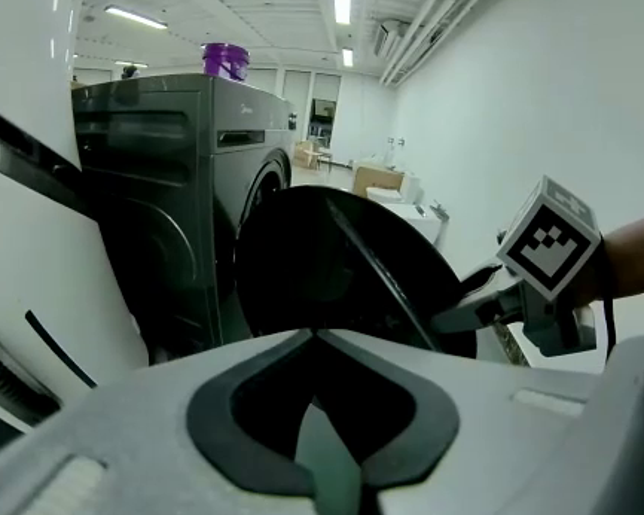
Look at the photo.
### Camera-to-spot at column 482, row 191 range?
Roughly 1.40 m.

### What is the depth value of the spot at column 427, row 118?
Roughly 2.52 m.

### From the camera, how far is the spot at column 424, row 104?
Roughly 2.66 m.

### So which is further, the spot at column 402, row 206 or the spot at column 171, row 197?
The spot at column 402, row 206.

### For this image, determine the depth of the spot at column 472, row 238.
Roughly 1.48 m.

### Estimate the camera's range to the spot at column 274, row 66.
Roughly 4.23 m.

